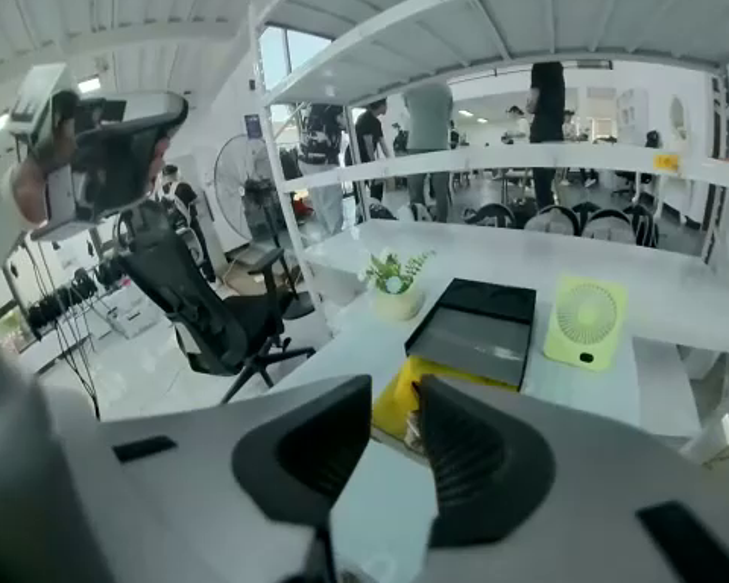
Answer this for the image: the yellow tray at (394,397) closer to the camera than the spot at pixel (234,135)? yes
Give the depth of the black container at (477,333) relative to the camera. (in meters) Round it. 0.40 meters
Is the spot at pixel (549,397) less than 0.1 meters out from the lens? no
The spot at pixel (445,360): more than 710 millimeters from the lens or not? no
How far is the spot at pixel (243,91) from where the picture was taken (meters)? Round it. 3.12 meters
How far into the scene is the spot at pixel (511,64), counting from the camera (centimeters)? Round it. 56 centimeters
